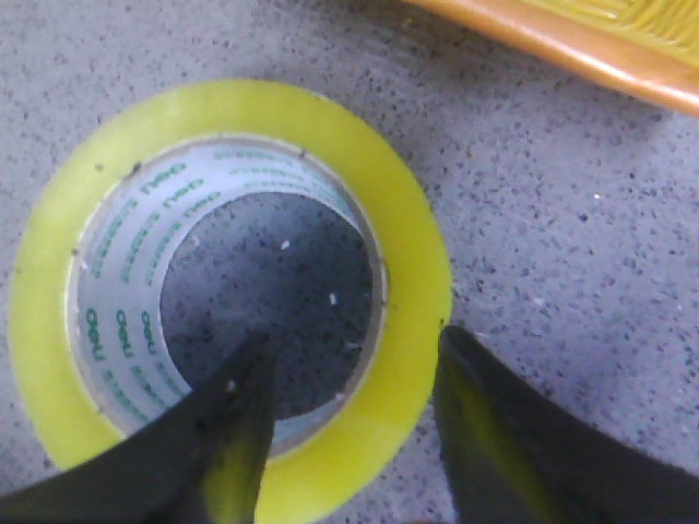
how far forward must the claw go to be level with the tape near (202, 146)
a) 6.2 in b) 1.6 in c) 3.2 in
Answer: b
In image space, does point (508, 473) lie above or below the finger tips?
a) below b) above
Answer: a
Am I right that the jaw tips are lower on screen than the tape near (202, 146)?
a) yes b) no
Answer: a
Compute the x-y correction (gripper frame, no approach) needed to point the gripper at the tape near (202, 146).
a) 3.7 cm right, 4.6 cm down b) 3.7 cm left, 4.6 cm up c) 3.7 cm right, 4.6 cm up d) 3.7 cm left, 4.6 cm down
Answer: b
